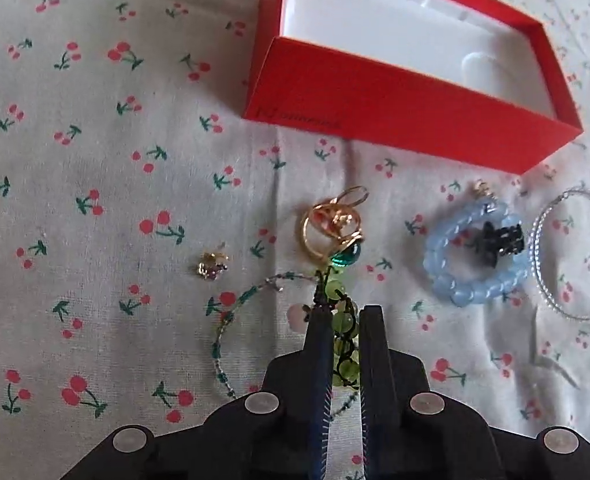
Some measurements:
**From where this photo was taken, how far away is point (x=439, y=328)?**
around 19.1 centimetres

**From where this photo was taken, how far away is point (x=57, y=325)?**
around 14.6 centimetres

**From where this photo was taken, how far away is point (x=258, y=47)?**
around 19.0 centimetres

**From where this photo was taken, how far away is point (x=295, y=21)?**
around 17.8 centimetres

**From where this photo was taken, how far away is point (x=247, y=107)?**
around 19.1 centimetres

